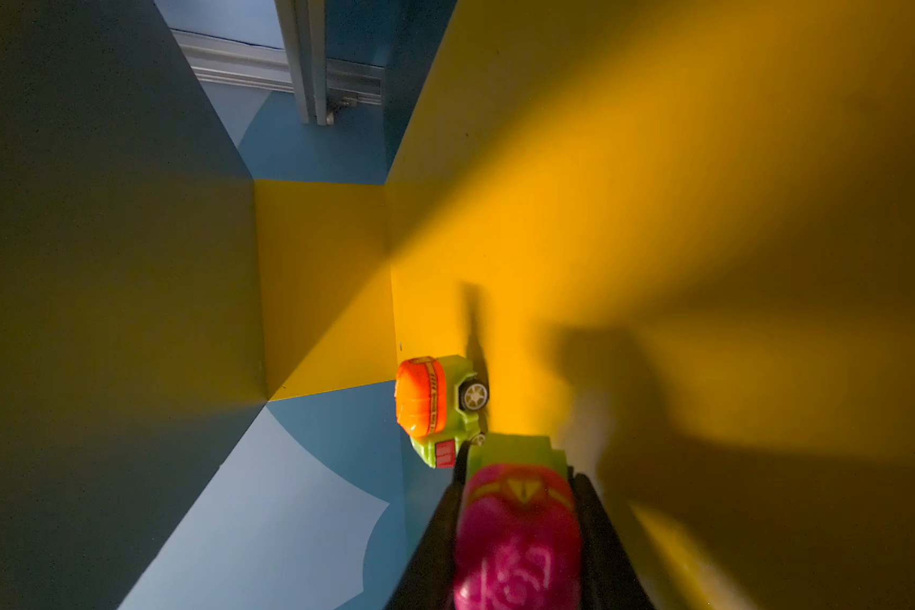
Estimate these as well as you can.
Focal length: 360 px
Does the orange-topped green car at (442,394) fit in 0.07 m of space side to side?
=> Yes.
